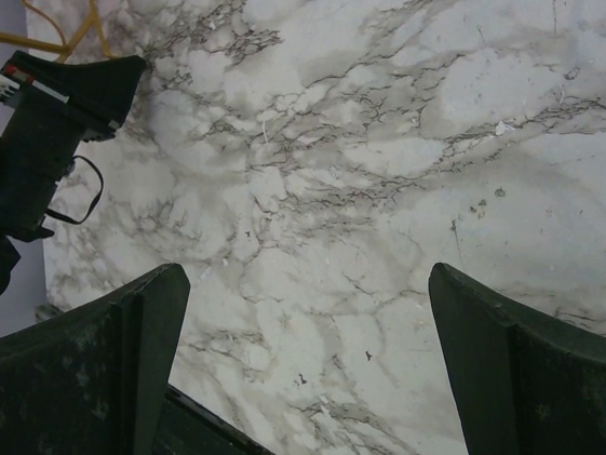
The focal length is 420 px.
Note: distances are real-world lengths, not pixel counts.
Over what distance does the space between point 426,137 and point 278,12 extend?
0.166 m

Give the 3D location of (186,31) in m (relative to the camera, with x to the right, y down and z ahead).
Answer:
(-0.115, -0.193, 0.417)

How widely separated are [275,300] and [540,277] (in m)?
0.220

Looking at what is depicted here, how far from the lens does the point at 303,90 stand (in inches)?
13.07

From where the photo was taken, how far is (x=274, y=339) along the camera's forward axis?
0.391m

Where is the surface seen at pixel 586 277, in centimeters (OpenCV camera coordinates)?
(15.4, 2.7, 22.2)

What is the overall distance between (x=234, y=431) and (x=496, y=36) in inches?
17.05

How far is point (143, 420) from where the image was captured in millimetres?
115

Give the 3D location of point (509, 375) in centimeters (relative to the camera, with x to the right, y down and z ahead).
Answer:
(4.2, 3.0, 8.4)

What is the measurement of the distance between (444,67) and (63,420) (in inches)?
10.19

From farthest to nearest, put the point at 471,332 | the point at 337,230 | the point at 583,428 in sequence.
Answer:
the point at 337,230 → the point at 471,332 → the point at 583,428

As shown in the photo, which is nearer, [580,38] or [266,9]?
[580,38]

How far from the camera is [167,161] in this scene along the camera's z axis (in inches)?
18.31

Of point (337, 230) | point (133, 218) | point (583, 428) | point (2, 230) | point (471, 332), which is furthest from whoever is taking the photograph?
point (133, 218)

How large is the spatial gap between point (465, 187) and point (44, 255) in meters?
0.735

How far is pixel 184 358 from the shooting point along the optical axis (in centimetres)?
49.5

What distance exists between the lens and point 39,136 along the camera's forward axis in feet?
1.236

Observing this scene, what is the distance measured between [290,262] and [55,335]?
0.924 feet

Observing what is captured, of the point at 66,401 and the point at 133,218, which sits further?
the point at 133,218

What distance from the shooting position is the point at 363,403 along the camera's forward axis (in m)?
0.333

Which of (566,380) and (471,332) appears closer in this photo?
(566,380)

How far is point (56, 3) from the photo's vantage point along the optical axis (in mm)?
593

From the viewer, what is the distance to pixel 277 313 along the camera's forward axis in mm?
384
